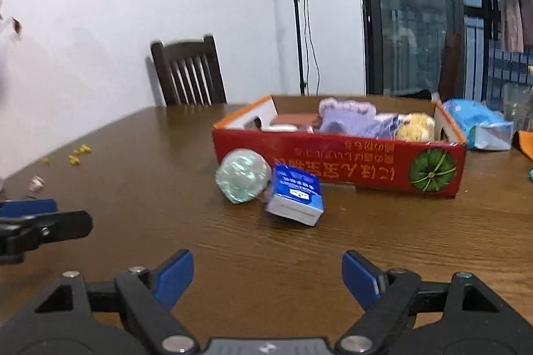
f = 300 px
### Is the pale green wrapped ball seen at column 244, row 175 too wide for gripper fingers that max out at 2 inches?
yes

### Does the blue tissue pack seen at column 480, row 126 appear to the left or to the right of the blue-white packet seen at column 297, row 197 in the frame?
right

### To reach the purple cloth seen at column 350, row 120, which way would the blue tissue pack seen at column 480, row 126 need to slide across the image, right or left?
left

